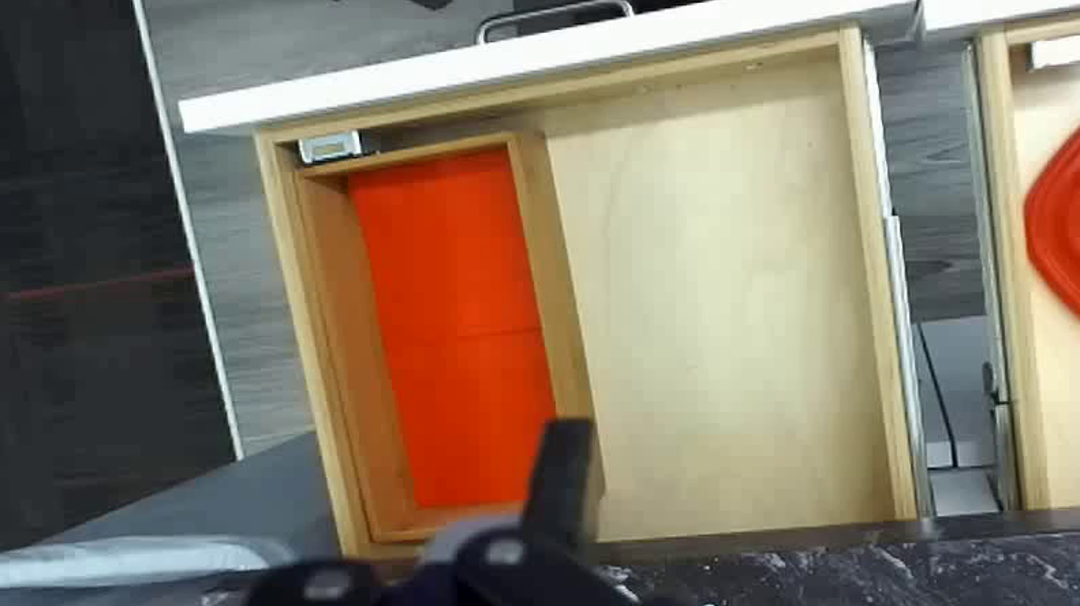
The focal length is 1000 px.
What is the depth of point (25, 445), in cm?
171.0
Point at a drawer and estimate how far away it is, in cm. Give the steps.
Location: (684, 229)
Opposite edges: (299, 344), (900, 257)
Span in pixels = √((900 − 299)² + (344 − 257)²) = 607 px
True span ≈ 38.8 cm
Distance from the camera = focal length × true span ÷ span in pixels = 1000 × 38.8 ÷ 607 = 63.9 cm
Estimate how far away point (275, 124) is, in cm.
62.4
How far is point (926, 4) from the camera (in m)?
0.531
